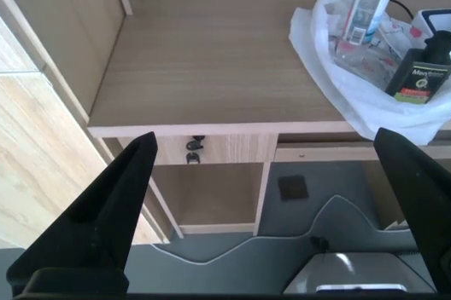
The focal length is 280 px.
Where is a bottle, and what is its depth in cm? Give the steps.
Pixel: (424, 69)
Opposite edges: (406, 54), (444, 79)
Span in the image = sqrt((444 - 406)^2 + (79 - 54)^2) = 45 px
Real span: about 6.5 cm
Distance from the camera = focal length * real span / span in the image = 280 * 6.5 / 45 = 40.4 cm
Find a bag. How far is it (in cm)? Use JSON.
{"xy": [371, 111], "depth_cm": 41.1}
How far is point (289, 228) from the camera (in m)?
1.01
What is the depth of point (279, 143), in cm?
53.3
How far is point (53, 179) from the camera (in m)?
0.55
